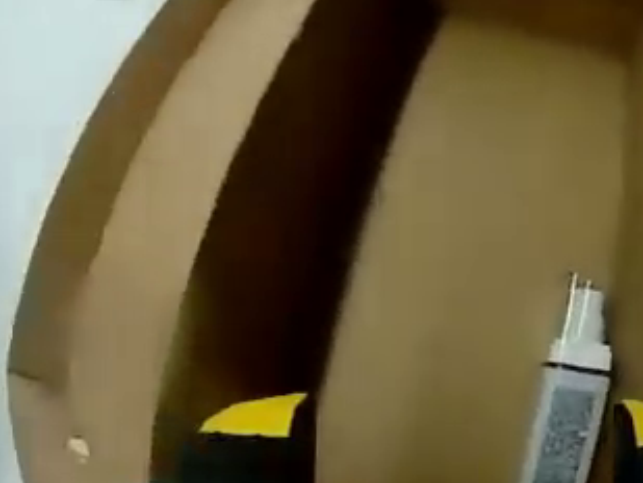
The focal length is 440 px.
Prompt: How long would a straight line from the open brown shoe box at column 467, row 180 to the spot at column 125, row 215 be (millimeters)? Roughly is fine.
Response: Approx. 186 mm

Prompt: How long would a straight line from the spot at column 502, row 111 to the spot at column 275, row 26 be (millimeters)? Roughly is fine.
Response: Approx. 127 mm

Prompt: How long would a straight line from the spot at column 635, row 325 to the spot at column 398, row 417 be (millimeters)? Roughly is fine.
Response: Approx. 110 mm

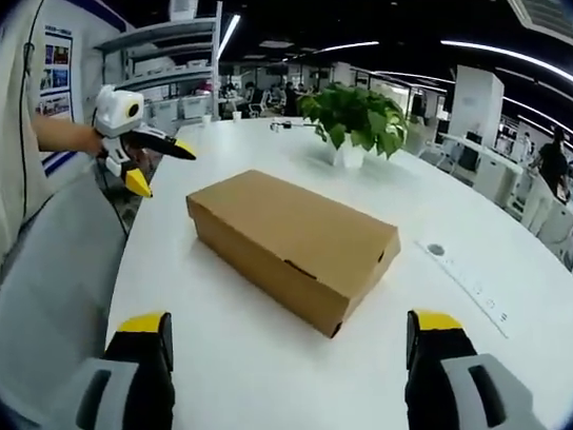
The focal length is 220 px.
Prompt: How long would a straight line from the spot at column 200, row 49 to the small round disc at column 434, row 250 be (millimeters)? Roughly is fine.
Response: Approx. 3927 mm

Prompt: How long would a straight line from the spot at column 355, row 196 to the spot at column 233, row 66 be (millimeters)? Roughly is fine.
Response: Approx. 7042 mm

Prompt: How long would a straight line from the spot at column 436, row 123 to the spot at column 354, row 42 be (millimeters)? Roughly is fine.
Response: Approx. 3001 mm

